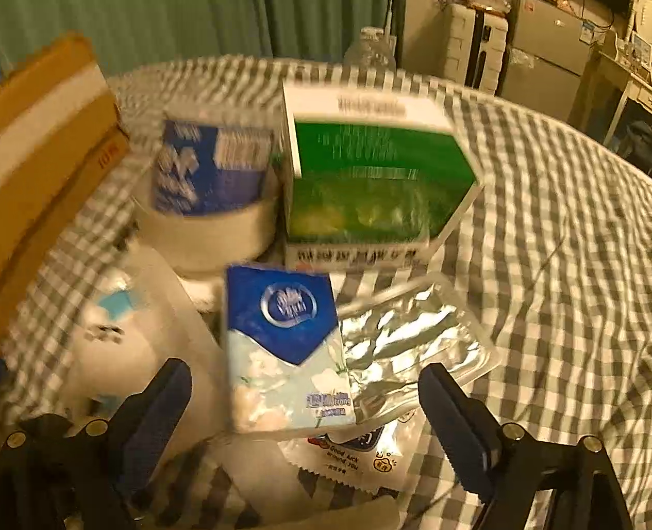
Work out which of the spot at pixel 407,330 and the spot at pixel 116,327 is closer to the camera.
spot at pixel 116,327
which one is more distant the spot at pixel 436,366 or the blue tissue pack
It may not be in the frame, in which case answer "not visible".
blue tissue pack
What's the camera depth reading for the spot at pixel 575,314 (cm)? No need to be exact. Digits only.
16
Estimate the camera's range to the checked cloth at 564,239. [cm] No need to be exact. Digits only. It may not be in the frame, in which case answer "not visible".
19
